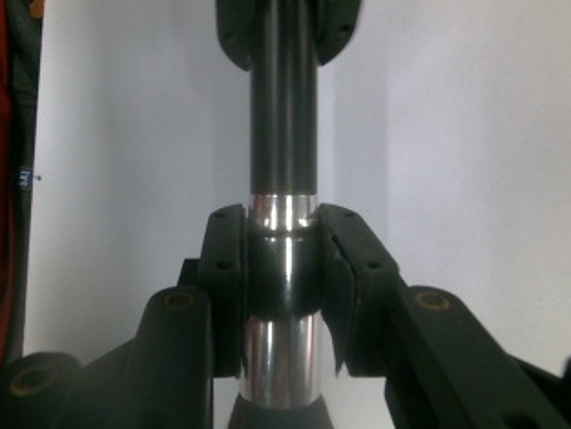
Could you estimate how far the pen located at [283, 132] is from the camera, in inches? 3.2
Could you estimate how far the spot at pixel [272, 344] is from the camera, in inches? 3.3
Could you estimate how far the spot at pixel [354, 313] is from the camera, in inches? 2.8
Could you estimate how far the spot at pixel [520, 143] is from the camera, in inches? 6.1
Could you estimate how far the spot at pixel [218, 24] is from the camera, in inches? 3.3
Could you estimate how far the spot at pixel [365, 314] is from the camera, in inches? 2.8
